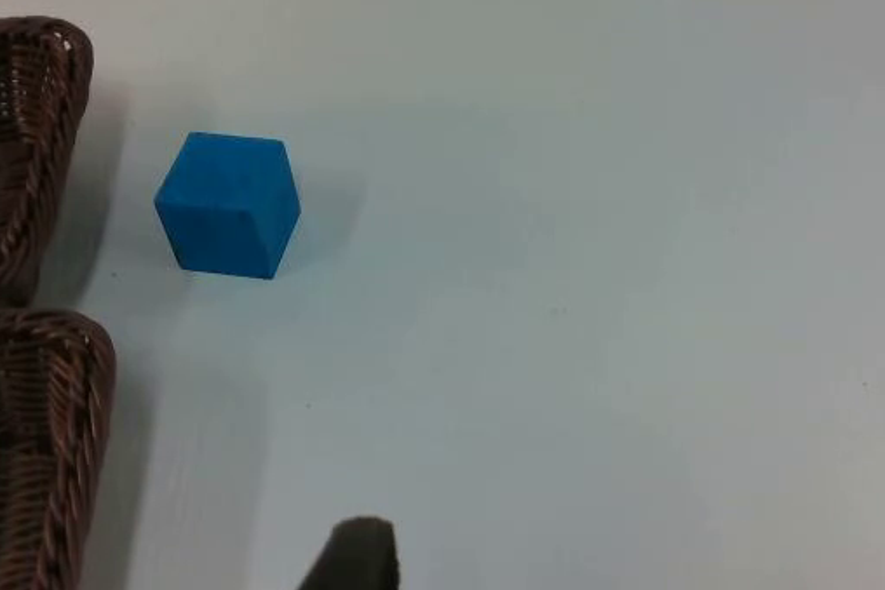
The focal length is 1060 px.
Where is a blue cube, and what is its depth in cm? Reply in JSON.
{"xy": [225, 201], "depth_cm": 48.9}
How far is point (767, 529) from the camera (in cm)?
41.8
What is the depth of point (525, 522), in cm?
42.6
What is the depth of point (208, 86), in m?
0.622
